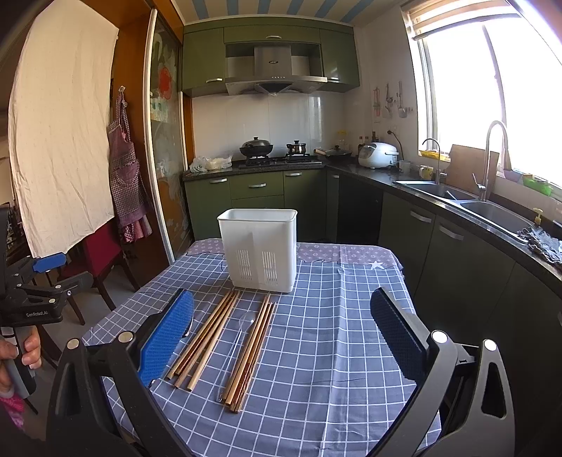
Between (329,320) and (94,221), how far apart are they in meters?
1.266

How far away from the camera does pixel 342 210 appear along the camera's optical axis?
5.396ft

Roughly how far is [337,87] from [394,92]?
69.1 centimetres

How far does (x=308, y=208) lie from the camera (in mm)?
2011

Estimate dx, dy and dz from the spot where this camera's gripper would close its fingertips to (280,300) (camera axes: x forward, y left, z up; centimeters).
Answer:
(27.9, -0.2, -9.6)

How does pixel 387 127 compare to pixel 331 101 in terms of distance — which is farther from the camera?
pixel 331 101

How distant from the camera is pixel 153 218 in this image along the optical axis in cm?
126.4

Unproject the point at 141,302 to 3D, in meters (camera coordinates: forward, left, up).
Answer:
(0.395, 0.307, -0.158)

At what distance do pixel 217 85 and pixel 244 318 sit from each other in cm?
201.2

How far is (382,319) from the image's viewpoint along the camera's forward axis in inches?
3.62

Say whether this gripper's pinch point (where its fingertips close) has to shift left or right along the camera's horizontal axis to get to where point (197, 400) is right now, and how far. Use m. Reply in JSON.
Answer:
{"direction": "left", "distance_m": 0.110}

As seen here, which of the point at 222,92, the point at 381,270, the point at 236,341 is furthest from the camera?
the point at 222,92

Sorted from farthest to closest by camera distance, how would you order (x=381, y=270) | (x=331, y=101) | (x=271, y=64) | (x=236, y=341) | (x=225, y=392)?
1. (x=331, y=101)
2. (x=271, y=64)
3. (x=381, y=270)
4. (x=236, y=341)
5. (x=225, y=392)

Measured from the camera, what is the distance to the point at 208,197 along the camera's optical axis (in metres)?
1.822

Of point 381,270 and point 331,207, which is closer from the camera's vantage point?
point 381,270

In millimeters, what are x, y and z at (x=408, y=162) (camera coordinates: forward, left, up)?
(1404, -1005, 543)

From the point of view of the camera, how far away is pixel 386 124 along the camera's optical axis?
161.0 centimetres

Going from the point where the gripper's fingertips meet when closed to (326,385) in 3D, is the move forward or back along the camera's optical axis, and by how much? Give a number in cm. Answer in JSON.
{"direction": "forward", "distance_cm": 10.2}

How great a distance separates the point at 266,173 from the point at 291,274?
1.530 meters

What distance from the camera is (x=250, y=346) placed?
30.2 centimetres

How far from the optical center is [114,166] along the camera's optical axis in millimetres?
1023

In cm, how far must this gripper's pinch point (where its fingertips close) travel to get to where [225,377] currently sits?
22.2

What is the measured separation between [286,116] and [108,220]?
6.524 feet

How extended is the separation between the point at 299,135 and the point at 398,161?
1153mm

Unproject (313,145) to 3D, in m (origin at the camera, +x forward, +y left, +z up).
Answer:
(2.291, -0.393, 0.983)

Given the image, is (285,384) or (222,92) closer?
(285,384)

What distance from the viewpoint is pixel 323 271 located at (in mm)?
489
